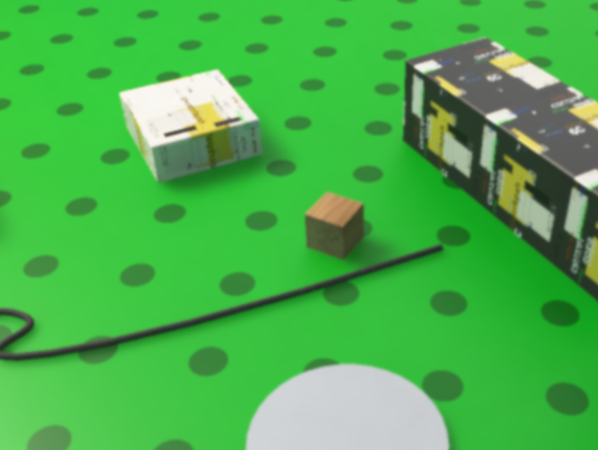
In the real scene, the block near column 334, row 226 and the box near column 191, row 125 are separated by 0.143 m, point to point.
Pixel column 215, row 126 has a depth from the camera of 0.541 m.
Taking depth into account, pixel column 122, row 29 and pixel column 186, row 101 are 0.211 m apart.
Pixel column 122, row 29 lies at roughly 0.742 m from the camera.
